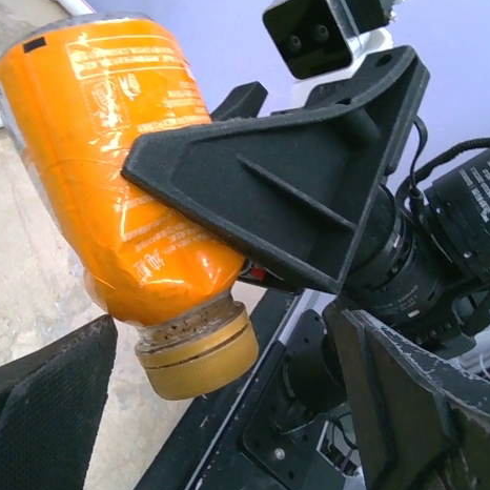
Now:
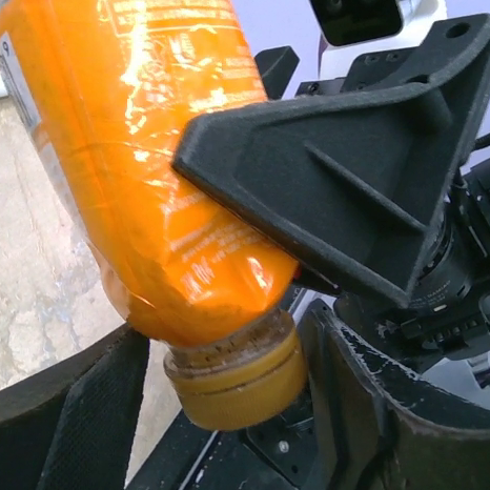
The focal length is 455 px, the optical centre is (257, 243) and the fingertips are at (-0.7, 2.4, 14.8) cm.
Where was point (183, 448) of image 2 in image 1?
[182, 459]
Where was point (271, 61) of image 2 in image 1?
[242, 94]
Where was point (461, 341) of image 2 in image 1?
[438, 343]
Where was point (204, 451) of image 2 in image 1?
[203, 461]
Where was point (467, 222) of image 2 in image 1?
[428, 230]
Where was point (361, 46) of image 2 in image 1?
[319, 78]
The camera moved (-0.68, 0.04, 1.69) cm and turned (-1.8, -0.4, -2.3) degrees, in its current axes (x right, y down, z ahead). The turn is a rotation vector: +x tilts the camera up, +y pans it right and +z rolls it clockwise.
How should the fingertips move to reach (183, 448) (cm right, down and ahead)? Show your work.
Same point in image 1: (182, 459)
Lens distortion: small, but the shift is too small to rely on once the turn is undone
Depth ≈ 33.1 cm
Right of the camera = (x − centre x) × depth / focal length = (183 − 257) × 33.1 / 455 = -5.4 cm
Down from the camera = (y − centre y) × depth / focal length = (448 − 243) × 33.1 / 455 = 14.9 cm
Offset = (right, down, depth) − fingertips = (-5.4, 14.9, 33.1) − (-0.7, 2.4, 14.8) = (-4.7, 12.5, 18.3) cm
Would closing now pinch that exact spot? no
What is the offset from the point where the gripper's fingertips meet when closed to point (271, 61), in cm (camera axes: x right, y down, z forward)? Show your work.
Same point in image 1: (242, 94)
Lens distortion: small, but the shift is too small to rely on once the turn is undone
Depth ≈ 20.5 cm
Right of the camera = (x − centre x) × depth / focal length = (271 − 257) × 20.5 / 455 = 0.6 cm
Down from the camera = (y − centre y) × depth / focal length = (61 − 243) × 20.5 / 455 = -8.2 cm
Offset = (right, down, depth) − fingertips = (0.6, -8.2, 20.5) − (-0.7, 2.4, 14.8) = (1.3, -10.6, 5.7) cm
Would closing now pinch that exact spot? no
